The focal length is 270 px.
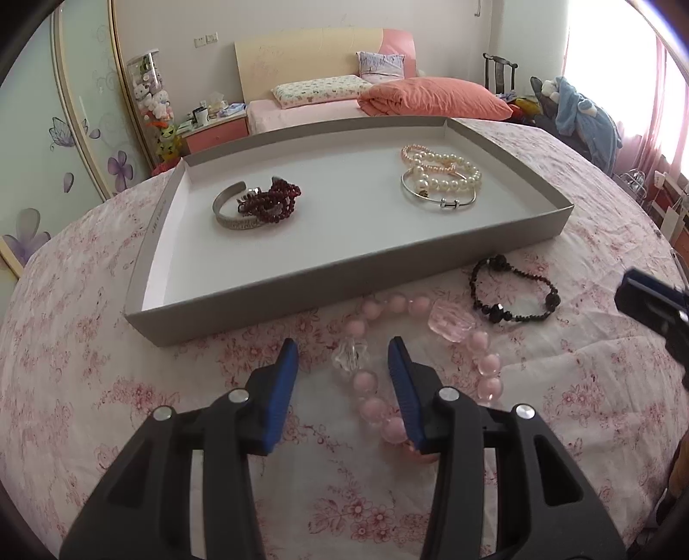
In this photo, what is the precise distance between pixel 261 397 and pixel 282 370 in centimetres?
1.7

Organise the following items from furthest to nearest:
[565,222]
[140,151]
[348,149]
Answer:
[140,151], [348,149], [565,222]

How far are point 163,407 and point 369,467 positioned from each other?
8.4cm

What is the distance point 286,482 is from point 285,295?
0.288 ft

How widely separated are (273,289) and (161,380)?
8.8 centimetres

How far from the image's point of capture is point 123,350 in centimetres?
12.5

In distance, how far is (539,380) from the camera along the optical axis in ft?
0.354

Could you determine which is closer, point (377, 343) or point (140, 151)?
point (377, 343)

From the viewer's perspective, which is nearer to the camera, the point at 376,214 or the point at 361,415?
the point at 361,415

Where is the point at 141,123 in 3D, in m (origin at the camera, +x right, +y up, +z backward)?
(-1.473, 1.152, -1.243)

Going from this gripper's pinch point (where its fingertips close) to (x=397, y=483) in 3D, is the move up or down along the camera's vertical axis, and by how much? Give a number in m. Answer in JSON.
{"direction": "down", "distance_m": 0.051}

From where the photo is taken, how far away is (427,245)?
12.6 cm

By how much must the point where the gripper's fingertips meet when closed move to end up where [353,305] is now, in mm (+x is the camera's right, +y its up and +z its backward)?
(6, 21, -14)

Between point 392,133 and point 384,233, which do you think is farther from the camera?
point 392,133

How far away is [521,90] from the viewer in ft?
5.341

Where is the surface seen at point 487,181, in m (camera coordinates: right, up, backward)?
(0.147, 0.101, -0.227)

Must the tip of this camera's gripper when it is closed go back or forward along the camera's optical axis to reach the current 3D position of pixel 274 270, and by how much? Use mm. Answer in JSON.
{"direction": "forward", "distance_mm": 31}

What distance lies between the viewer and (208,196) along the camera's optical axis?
0.223 m

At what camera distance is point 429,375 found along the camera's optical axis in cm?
8.7

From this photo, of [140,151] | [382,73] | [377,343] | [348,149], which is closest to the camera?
[377,343]

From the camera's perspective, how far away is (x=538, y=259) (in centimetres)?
16.2

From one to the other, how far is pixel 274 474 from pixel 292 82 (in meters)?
2.198

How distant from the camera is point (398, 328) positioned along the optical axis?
135mm

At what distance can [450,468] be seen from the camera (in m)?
0.048

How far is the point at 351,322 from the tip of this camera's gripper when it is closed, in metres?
0.016

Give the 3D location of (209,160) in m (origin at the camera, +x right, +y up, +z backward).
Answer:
(-0.139, 0.126, -0.230)

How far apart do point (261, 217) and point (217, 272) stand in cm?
5.1
